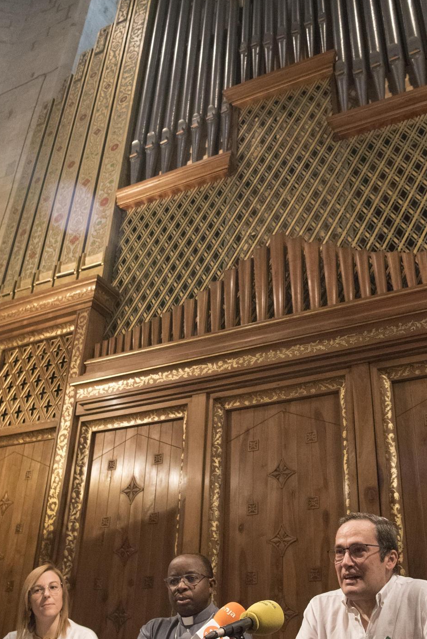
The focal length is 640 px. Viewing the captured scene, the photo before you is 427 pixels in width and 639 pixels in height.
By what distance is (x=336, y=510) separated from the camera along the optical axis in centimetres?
382

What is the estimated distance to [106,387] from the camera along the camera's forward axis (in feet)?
16.7

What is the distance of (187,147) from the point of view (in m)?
6.43

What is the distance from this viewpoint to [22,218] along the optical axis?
22.3 feet

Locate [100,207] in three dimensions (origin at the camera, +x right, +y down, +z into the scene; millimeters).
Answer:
(-1083, -1081, 6271)

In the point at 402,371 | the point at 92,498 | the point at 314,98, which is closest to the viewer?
the point at 402,371

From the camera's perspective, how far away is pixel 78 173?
6.72m

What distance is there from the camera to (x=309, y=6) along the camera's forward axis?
6544 millimetres

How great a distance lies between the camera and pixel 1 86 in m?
8.64

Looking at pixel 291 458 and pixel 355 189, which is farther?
pixel 355 189

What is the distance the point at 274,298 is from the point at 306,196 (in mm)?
998

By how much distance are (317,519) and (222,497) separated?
2.28ft

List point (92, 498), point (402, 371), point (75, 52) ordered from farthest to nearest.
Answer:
point (75, 52) > point (92, 498) > point (402, 371)

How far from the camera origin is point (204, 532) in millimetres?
4121

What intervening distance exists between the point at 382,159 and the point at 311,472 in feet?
8.50

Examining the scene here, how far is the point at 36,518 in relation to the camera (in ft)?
16.1

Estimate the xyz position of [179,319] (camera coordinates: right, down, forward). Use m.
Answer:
(-0.27, 0.00, 5.15)

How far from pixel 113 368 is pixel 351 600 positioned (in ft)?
10.8

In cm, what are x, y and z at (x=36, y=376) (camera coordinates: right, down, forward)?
(-155, 51, 568)

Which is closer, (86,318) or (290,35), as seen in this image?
(86,318)

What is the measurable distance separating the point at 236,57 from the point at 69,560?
5.19 metres

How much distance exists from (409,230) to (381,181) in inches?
23.3

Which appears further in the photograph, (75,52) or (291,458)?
(75,52)
